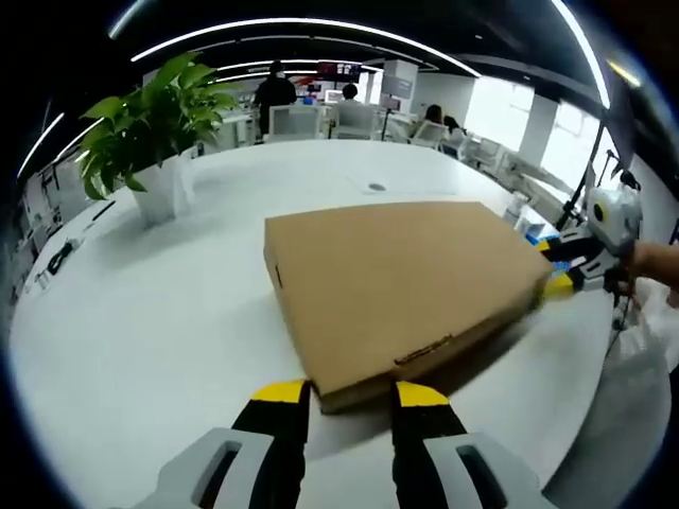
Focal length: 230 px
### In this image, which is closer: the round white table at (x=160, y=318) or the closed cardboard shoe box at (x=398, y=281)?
closed cardboard shoe box

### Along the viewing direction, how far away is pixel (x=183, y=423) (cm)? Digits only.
12.4

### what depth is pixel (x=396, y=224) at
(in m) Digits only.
0.183

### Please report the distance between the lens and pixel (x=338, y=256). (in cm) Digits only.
14.8

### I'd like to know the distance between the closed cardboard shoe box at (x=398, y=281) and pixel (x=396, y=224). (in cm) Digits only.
6.7

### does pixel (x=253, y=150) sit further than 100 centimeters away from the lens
No

